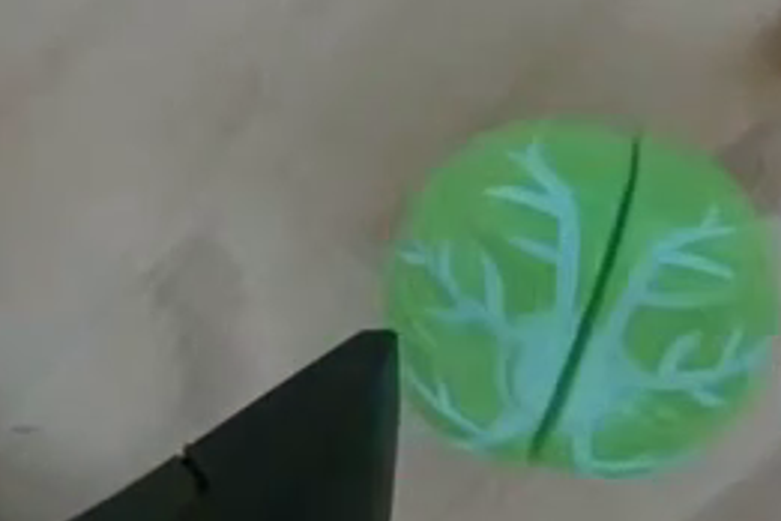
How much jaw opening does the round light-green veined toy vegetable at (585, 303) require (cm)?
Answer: Something like 5.3 centimetres.
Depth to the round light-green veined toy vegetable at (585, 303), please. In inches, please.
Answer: Depth: 4.8 inches.
